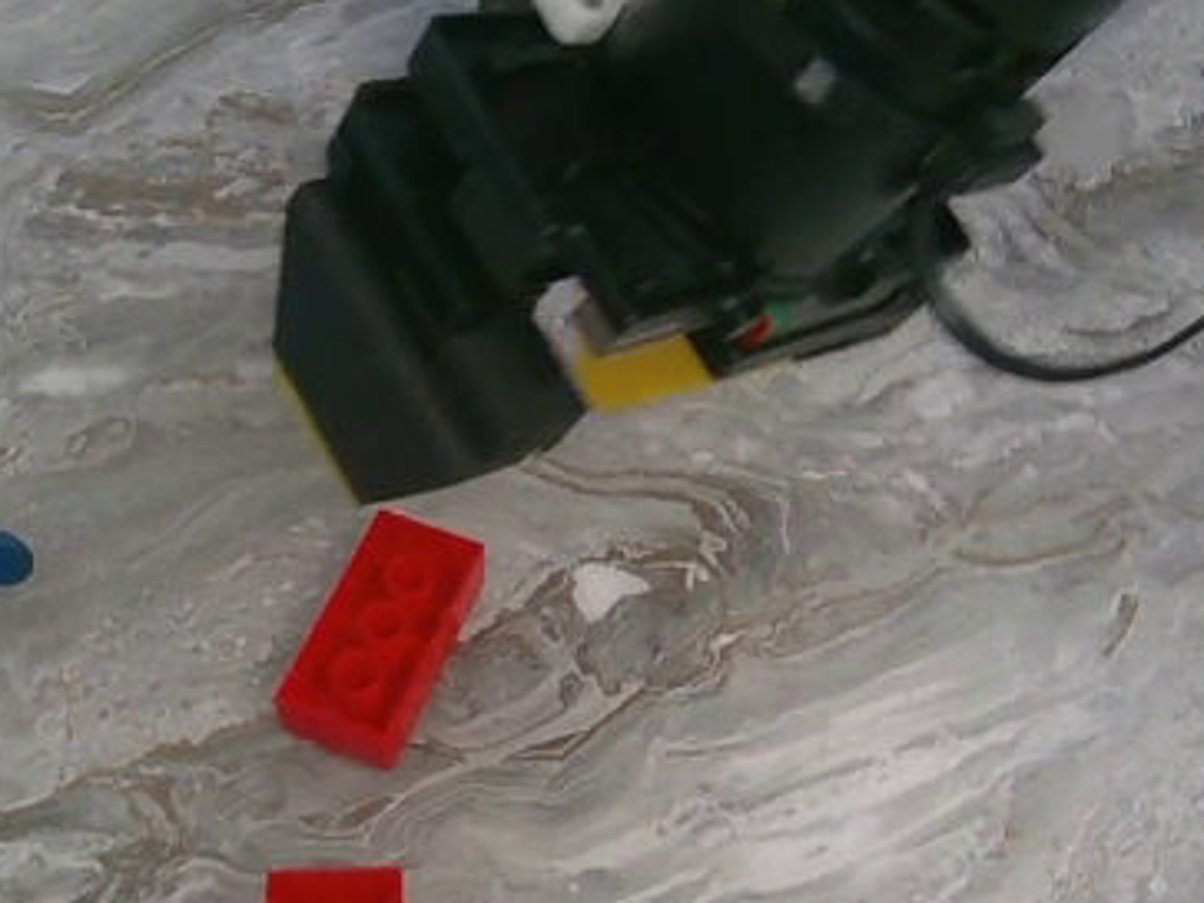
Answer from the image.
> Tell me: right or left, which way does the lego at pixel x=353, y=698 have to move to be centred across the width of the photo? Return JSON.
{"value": "right"}
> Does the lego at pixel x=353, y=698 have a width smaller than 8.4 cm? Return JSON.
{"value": true}
